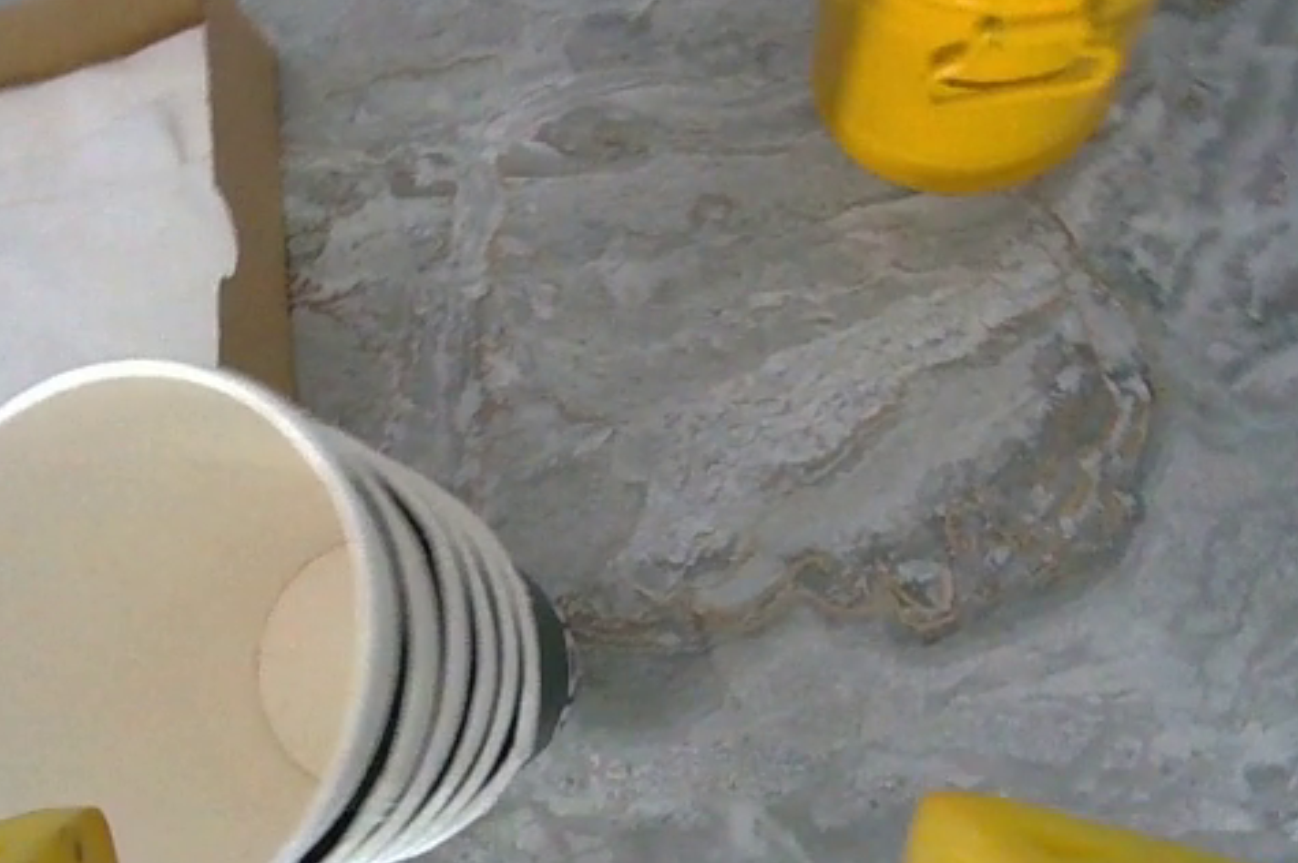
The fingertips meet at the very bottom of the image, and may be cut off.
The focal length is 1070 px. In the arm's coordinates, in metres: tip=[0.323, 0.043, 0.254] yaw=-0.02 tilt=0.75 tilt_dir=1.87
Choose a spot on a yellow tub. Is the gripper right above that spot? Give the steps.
Yellow tub: pixel (963, 72)
Spot straight below the gripper: (740, 769)
Error right in the image ~ 0.074 m
Error up in the image ~ 0.168 m
Image right, in the arm's axes = (cos(yaw), sin(yaw)) = (cos(-0.02), sin(-0.02)) = (1.000, -0.020)
Image up, in the arm's axes = (-sin(yaw), cos(yaw)) = (0.020, 1.000)
Move = error right * image right + error up * image up = 0.074 * (1.000, -0.020) + 0.168 * (0.020, 1.000) = (0.077, 0.167) m
New position = tip + move = (0.323, 0.043) + (0.077, 0.167) = (0.400, 0.210) m
Length of the move = sqrt(0.077**2 + 0.167**2) = 0.184 m
Lined up (within 0.02 m)? 0.184 >= 0.02, so no
